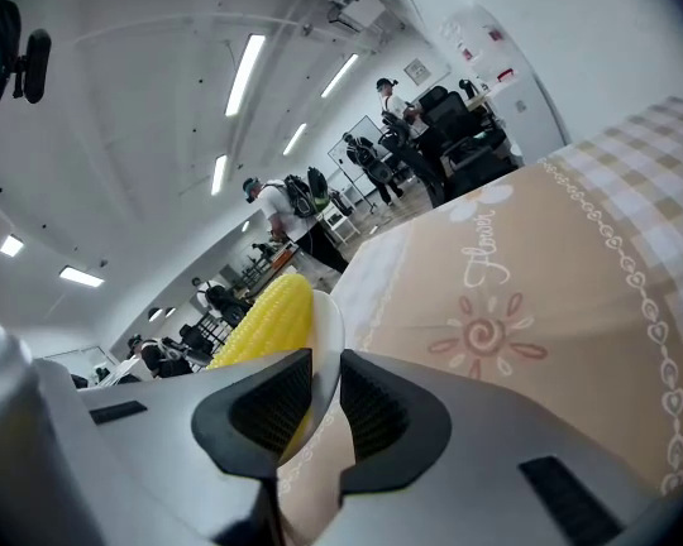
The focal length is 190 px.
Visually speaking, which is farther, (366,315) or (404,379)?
(366,315)

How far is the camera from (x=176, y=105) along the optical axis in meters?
1.346

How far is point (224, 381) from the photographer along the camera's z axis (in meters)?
0.066

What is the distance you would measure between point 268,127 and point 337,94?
1642mm

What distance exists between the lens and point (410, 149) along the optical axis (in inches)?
39.75

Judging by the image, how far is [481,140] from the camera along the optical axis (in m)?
1.127

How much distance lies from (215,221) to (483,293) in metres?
4.580

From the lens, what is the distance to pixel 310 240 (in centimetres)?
179.8

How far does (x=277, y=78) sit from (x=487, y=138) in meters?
3.053

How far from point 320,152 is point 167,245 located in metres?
4.030

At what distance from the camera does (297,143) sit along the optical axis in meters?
3.993

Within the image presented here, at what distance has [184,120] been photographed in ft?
5.352

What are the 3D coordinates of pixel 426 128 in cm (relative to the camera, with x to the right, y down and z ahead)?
(85.8, -138.8, 148.5)

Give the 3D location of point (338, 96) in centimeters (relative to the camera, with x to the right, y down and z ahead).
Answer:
(-2.4, -370.4, 307.9)

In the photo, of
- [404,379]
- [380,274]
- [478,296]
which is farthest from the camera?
[380,274]

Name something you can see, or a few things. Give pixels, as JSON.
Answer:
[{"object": "corn", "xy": [262, 320]}]

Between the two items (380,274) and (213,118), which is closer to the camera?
(380,274)

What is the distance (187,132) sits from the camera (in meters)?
1.847
